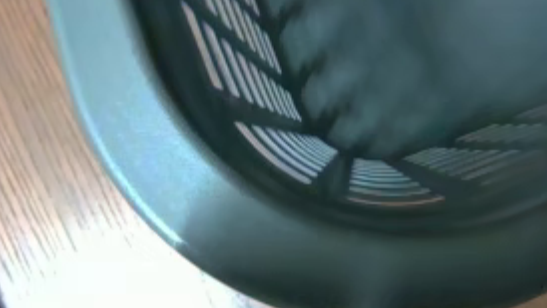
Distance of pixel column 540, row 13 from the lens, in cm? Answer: 38.6 cm
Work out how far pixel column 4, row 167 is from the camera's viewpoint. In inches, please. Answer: 16.9 in
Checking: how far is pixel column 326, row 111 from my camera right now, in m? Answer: 0.391 m
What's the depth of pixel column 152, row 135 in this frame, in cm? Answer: 14.4 cm
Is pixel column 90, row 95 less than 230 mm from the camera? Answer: Yes
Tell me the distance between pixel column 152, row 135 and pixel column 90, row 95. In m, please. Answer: 0.017 m
